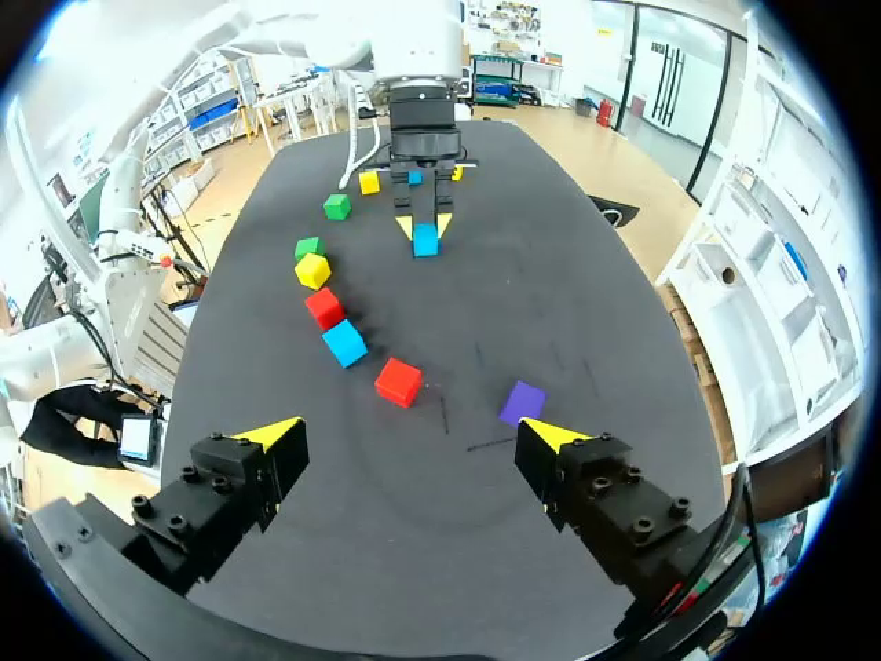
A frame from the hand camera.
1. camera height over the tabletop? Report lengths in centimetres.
about 26.3 centimetres
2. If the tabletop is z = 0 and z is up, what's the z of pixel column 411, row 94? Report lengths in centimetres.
about 19.9 centimetres
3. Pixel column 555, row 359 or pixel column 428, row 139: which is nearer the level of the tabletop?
pixel column 555, row 359
